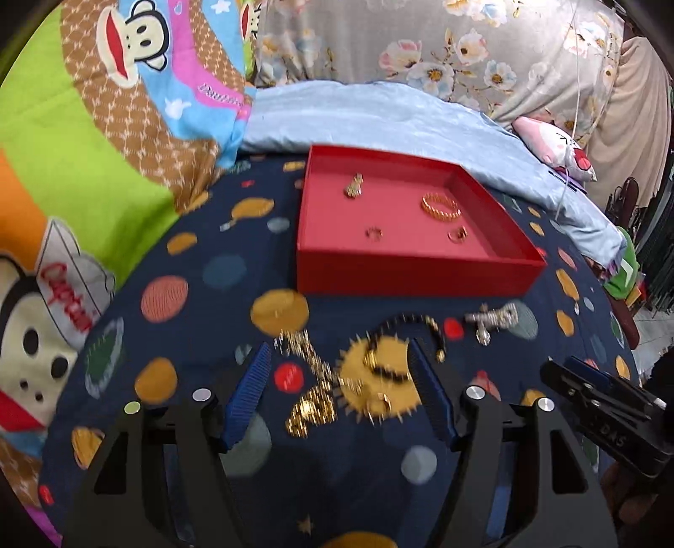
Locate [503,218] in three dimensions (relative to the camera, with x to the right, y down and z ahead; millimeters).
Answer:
(206, -68, 269)

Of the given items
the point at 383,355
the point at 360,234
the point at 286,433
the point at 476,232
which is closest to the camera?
the point at 286,433

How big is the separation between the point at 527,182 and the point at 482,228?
310 mm

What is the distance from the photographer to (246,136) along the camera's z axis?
1.298ft

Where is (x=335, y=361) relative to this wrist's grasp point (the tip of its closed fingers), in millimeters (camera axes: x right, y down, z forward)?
(-1, 27, 45)

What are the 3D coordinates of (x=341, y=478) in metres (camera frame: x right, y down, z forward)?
(0.002, 0.121, 0.118)

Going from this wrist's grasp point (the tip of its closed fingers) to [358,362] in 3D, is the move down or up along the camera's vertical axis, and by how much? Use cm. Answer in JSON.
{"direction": "down", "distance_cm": 2.8}

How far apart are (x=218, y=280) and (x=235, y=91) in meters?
0.528

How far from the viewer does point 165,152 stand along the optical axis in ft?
0.933

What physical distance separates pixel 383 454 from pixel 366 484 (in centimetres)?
2.3

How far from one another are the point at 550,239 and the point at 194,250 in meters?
0.546

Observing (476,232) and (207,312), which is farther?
(476,232)

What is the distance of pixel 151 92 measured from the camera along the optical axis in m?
0.263

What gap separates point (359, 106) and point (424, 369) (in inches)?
32.27

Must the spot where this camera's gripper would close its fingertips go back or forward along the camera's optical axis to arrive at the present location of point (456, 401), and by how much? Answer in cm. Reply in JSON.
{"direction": "back", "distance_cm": 6.1}

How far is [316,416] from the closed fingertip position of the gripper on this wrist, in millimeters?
59

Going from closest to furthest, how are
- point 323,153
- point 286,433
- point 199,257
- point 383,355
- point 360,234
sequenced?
point 286,433 < point 383,355 < point 199,257 < point 360,234 < point 323,153

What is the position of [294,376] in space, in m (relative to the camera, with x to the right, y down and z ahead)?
(-0.029, 0.069, 0.164)

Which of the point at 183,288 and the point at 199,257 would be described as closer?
the point at 183,288

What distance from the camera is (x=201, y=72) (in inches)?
15.78

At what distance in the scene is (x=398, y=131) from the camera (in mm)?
504

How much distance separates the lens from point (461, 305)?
0.220 m

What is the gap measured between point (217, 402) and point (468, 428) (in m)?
0.079

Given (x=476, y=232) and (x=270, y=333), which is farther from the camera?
(x=476, y=232)

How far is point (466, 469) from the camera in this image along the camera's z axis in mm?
43

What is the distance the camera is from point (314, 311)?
0.659ft

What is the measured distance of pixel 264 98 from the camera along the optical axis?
0.662 metres
